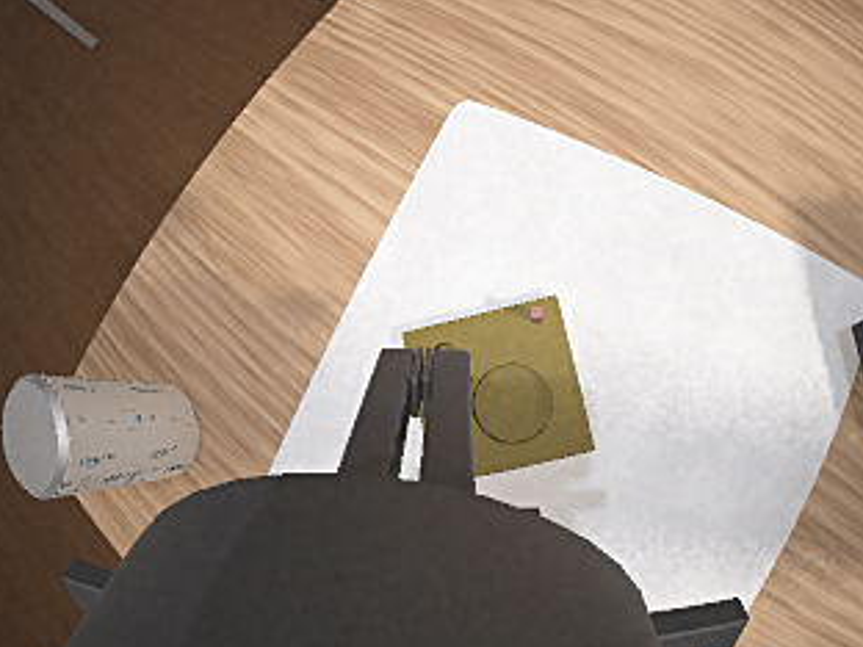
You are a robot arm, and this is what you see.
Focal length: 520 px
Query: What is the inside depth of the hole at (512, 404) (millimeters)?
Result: ~10 mm
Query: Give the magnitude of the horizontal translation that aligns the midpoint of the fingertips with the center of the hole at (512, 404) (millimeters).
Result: ~28 mm
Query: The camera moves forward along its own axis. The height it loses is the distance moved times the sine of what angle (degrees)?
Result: ~76°
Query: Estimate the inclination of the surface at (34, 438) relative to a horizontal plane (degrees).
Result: ~0°
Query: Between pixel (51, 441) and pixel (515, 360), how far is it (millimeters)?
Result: ~246 mm
